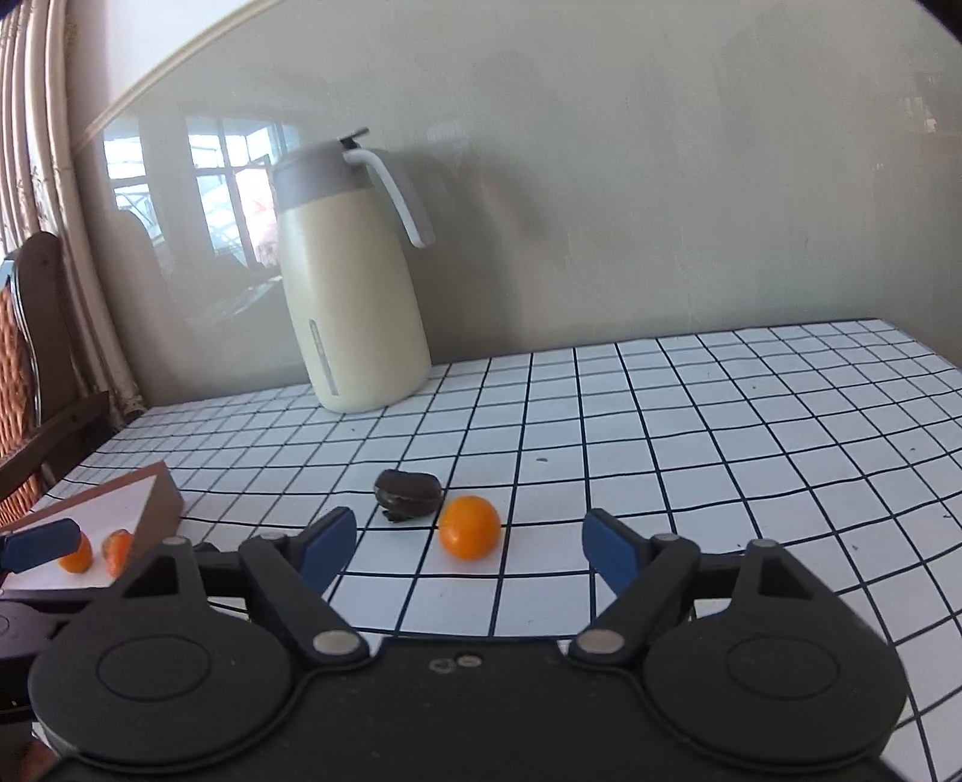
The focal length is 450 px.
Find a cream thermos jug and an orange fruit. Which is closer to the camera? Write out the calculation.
Cream thermos jug: at (349, 292), depth: about 40.0 cm
Orange fruit: at (469, 527), depth: about 22.7 cm
Compare the depths: 22.7 < 40.0
Answer: orange fruit
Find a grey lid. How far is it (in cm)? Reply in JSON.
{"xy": [315, 172], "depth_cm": 35.8}
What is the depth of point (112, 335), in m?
0.62
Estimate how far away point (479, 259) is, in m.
0.50
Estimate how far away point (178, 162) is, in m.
0.49
